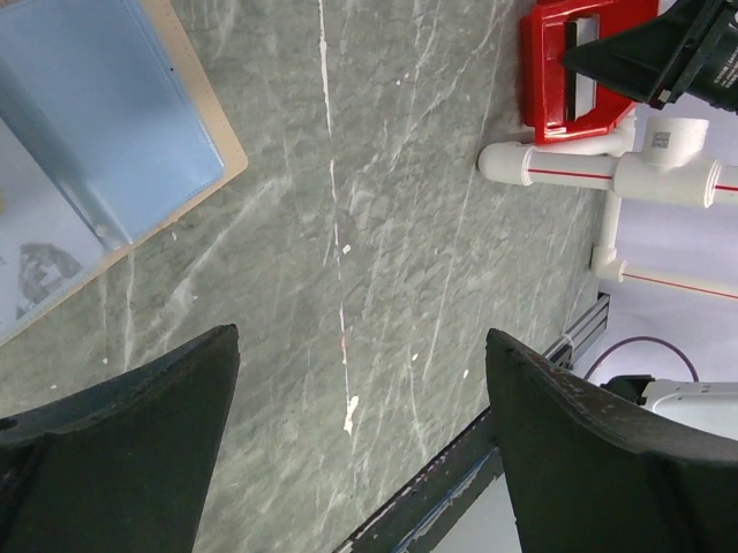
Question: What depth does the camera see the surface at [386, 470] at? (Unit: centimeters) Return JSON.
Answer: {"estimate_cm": 44.7}

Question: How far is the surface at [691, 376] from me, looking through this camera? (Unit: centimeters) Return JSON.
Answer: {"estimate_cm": 82.4}

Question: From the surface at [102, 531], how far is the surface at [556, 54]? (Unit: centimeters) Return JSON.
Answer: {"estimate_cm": 47.7}

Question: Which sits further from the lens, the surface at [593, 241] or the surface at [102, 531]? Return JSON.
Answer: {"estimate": "surface at [593, 241]"}

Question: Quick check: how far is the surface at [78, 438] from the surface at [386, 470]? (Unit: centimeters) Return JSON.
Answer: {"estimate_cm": 40.9}

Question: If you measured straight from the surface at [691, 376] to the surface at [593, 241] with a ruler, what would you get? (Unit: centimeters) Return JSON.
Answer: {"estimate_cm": 31.3}

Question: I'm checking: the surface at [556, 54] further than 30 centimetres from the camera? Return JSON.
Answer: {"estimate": true}

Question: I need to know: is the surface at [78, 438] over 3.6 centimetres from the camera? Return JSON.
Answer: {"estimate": true}

